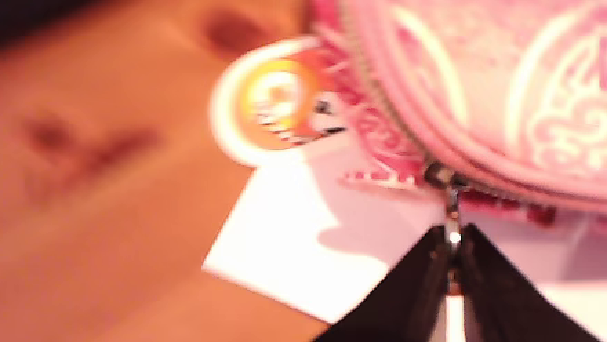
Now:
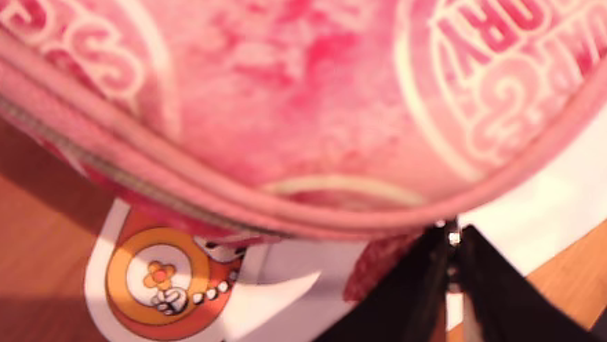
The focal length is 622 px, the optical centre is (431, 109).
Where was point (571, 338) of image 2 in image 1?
on the gripper
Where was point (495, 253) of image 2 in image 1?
on the gripper
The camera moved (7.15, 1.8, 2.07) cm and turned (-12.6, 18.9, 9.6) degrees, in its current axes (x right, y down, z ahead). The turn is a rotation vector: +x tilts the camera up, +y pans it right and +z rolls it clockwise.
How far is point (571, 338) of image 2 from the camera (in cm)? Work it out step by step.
In image 1: it moves with the camera, so can't triangulate
Depth by eye: about 8.5 cm
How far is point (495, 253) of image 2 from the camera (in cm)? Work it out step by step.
In image 1: it moves with the camera, so can't triangulate
Depth by eye: about 11.7 cm
